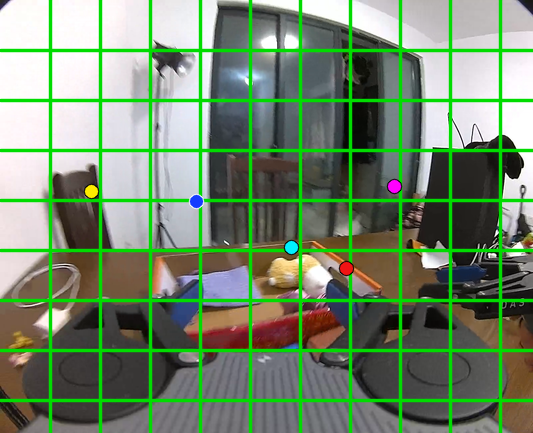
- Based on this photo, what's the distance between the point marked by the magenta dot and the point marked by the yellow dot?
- I'd say 2.74 meters.
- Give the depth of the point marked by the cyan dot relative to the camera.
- Around 0.53 meters.
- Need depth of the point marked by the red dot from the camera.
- 0.43 meters, roughly.
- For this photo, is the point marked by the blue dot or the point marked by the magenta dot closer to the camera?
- The point marked by the blue dot is nearer the lens.
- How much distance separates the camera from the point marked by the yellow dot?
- Estimated at 0.87 meters.
